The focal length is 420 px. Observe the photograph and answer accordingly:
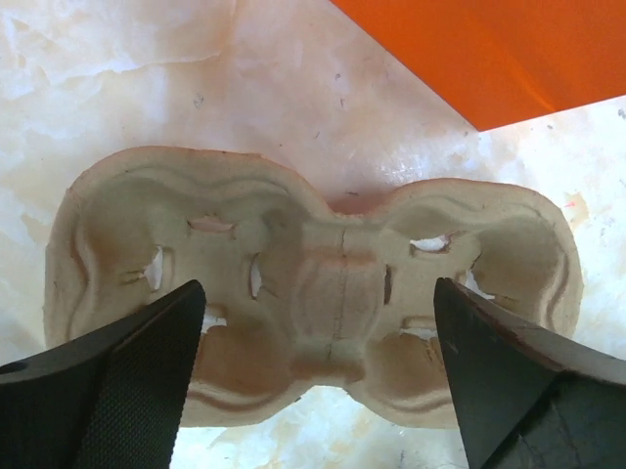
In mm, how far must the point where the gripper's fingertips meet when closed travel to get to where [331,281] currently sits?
17

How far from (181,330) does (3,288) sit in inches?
4.67

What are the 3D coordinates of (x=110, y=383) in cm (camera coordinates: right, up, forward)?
(-4.0, -2.9, 8.3)

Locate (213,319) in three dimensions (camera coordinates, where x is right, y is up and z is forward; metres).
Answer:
(-0.047, -0.040, 0.201)

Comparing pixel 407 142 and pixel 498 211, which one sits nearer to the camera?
pixel 498 211

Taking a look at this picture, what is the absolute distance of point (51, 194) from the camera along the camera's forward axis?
18.8cm

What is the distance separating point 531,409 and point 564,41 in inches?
4.46

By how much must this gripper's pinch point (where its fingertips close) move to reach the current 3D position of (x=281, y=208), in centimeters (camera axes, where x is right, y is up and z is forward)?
(-1.5, 3.0, 2.5)

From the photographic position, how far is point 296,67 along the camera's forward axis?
0.199 metres

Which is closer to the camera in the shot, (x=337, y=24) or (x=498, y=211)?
(x=498, y=211)

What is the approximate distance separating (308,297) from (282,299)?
1.5 cm

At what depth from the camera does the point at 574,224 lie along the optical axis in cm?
22.8

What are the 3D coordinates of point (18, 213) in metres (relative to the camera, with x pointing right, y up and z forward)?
(-0.130, 0.009, 0.187)

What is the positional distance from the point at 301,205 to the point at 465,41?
3.55 inches

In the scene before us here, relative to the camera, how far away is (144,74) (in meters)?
0.189

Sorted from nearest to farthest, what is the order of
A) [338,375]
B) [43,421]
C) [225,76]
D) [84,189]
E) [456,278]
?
[43,421] < [84,189] < [338,375] < [225,76] < [456,278]

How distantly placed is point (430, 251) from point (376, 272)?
58 millimetres

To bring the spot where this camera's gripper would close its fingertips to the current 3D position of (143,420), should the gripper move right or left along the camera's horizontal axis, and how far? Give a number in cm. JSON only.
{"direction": "left", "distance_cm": 4.2}

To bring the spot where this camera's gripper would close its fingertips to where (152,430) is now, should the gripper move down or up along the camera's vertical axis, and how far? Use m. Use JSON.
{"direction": "down", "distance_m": 0.029}

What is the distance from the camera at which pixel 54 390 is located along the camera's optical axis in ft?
0.219

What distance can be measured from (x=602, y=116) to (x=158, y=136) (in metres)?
0.230

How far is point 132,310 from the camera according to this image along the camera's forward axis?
182 millimetres

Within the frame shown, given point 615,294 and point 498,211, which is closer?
point 498,211

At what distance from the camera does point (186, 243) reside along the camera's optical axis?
7.77 inches

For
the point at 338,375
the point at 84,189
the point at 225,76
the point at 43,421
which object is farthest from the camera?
the point at 225,76

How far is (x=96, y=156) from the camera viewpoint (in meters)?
0.189

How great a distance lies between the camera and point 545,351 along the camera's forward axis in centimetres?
8.3
